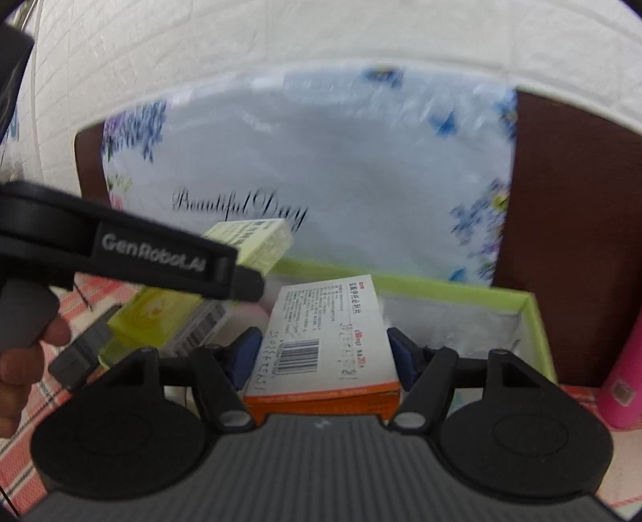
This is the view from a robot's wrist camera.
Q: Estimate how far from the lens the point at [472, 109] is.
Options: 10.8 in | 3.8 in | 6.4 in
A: 6.4 in
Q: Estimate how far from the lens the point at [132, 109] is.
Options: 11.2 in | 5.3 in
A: 11.2 in
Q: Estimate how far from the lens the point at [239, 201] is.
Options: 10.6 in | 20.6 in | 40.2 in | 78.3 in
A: 10.6 in
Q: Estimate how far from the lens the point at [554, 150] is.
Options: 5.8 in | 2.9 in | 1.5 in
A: 5.8 in
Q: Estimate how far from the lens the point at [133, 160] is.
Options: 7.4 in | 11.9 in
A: 11.9 in
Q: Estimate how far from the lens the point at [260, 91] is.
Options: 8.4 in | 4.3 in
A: 8.4 in
